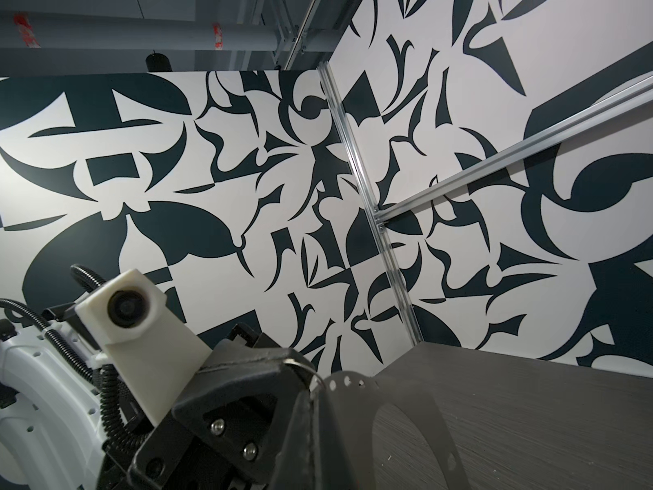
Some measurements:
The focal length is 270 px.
- How far from the surface at column 478, row 96 is the surface at column 137, row 376?
- Approximately 27.6 inches
- How far from the surface at column 234, row 82 is the surface at column 170, row 178?
- Approximately 12.6 inches
- How far from the surface at column 545, row 170 is the surface at column 612, row 121?
- Approximately 4.0 inches
- What is the depth value of the surface at column 592, row 29?
- Approximately 16.9 inches
- The surface at column 170, row 178 — depth?
- Approximately 25.9 inches
- Is the surface at column 137, row 376 nearer to the point the photo was taken from than the surface at column 478, row 96?
- Yep
